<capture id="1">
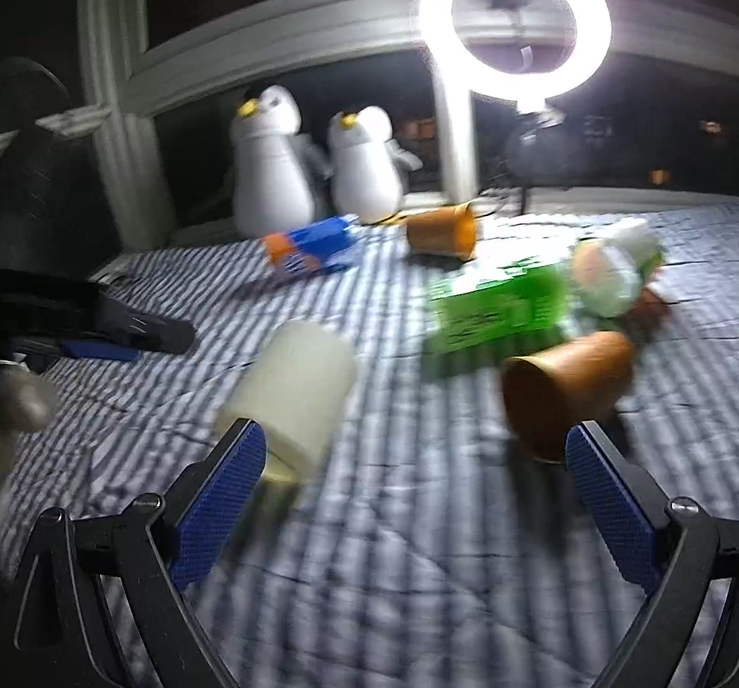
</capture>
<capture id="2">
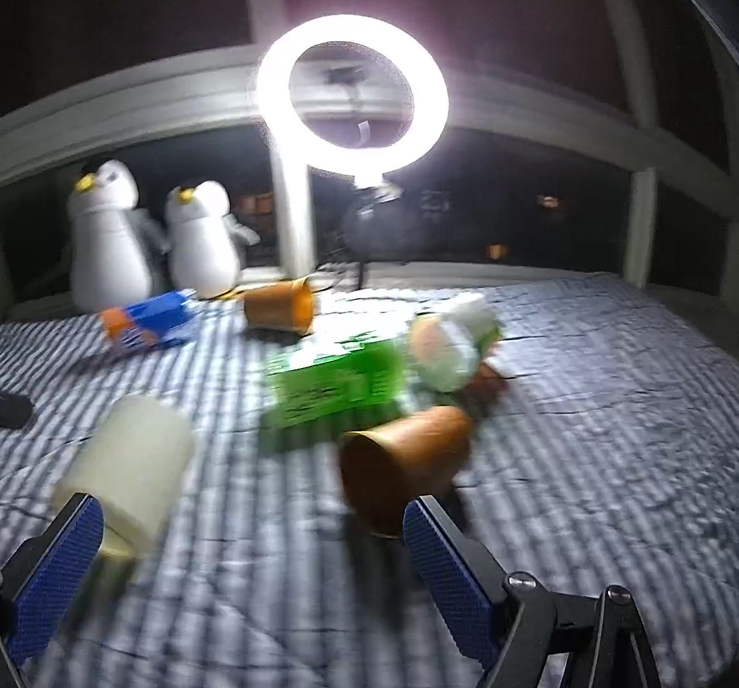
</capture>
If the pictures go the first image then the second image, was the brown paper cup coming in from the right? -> Yes.
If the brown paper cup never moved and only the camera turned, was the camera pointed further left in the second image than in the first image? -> No.
